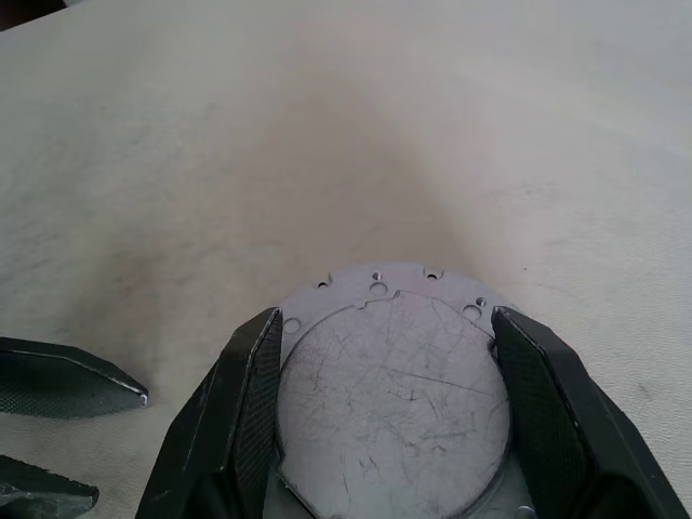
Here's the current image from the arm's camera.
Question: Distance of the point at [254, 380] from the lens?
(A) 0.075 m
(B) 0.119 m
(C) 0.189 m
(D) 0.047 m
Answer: (A) 0.075 m

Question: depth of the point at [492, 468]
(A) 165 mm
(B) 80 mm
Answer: (B) 80 mm

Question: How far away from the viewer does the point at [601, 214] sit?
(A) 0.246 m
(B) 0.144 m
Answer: (B) 0.144 m

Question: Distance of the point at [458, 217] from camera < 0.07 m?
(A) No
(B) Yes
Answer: (A) No

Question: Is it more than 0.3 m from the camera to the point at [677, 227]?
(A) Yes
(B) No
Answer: (B) No

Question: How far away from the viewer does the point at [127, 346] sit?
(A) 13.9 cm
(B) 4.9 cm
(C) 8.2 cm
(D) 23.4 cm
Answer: (A) 13.9 cm

